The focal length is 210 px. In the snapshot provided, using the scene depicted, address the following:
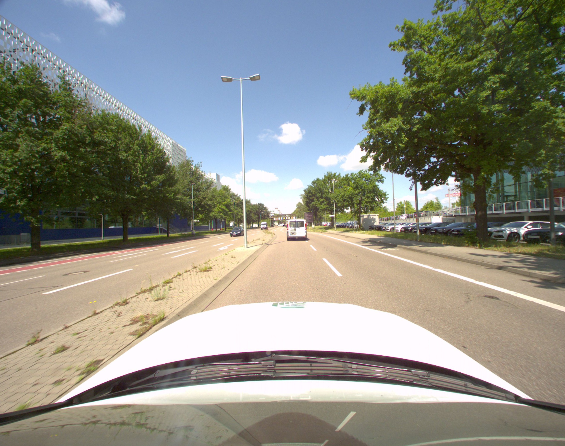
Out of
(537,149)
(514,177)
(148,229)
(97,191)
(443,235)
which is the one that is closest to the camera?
(537,149)

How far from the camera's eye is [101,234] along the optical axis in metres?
40.8

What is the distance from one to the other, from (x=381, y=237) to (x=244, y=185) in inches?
532

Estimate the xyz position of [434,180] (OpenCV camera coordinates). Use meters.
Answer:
(11.39, -3.13, 16.31)

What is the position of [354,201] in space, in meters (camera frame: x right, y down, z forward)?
(9.22, -2.70, 28.59)

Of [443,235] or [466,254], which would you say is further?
[443,235]

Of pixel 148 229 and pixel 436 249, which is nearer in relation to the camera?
pixel 436 249

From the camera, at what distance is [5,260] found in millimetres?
15908

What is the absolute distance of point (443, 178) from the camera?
665 inches

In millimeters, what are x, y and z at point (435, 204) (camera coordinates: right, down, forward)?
(40861, -4606, 57818)

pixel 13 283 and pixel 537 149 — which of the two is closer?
pixel 13 283

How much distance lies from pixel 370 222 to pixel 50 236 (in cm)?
4992

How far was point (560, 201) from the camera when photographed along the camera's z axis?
21.1 meters

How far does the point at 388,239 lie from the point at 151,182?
1134 inches

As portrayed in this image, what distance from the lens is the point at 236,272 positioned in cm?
641

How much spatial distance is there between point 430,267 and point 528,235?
29.8ft

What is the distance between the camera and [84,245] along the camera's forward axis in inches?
1055

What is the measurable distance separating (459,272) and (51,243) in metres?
44.2

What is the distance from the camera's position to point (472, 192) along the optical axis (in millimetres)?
12036

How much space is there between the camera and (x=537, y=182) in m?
8.52

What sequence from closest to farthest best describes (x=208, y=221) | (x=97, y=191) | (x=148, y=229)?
(x=97, y=191), (x=148, y=229), (x=208, y=221)

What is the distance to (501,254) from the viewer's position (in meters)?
8.50

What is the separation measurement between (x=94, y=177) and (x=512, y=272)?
94.6 feet
